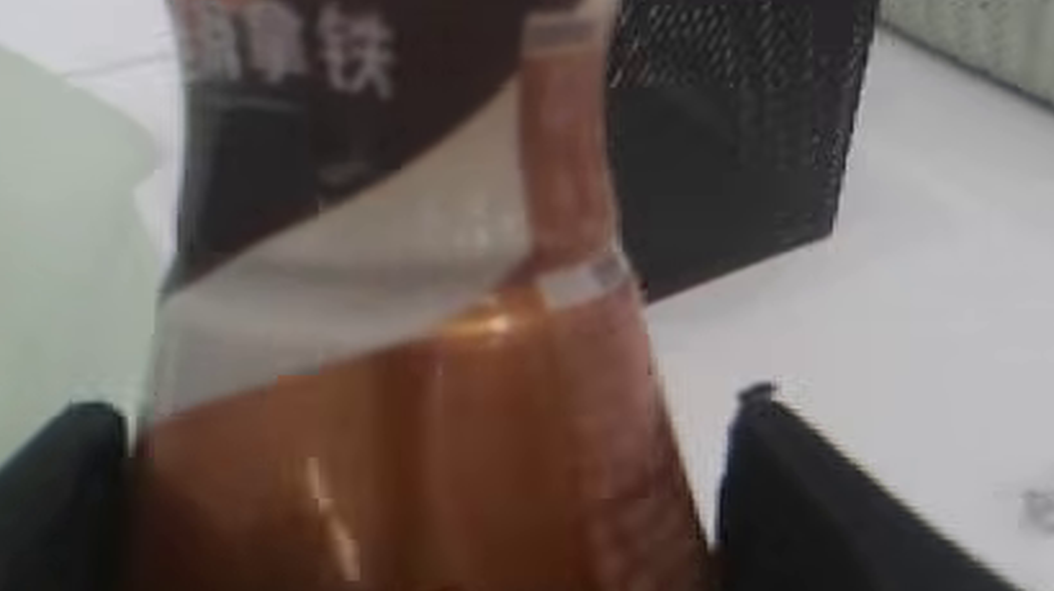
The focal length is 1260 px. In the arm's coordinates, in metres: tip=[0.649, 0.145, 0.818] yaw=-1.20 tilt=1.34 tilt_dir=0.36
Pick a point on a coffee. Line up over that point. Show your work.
Coffee: pixel (402, 366)
Going straight down, the gripper lands at: (425, 502)
Gap right in the picture ≈ -0.002 m
Gap up in the picture ≈ -0.017 m, after correcting for the viewing angle (in raw pixels, the point is above the landing spot)
Picture right, in the arm's axes = (cos(yaw), sin(yaw)) = (cos(-1.20), sin(-1.20)) = (0.362, -0.932)
Picture up, in the arm's axes = (-sin(yaw), cos(yaw)) = (0.932, 0.362)
Move = gap right · picture right + gap up · picture up = -0.002 · (0.362, -0.932) + (-0.017) · (0.932, 0.362) = (-0.017, -0.004) m
Goal = tip + move = (0.649, 0.145) + (-0.017, -0.004) = (0.632, 0.141) m
Length of the move = √((-0.017)² + (-0.004)²) = 0.017 m
Lined up before moving (within 0.02 m)? 0.017 < 0.02, so yes
